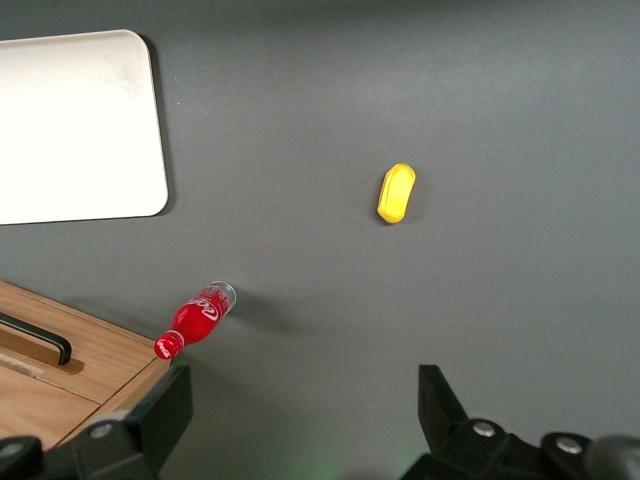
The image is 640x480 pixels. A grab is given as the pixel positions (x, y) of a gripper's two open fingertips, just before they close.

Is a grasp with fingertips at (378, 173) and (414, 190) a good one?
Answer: Yes

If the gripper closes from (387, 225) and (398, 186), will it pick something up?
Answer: No

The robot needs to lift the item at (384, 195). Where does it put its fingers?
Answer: [[374, 186], [413, 197]]

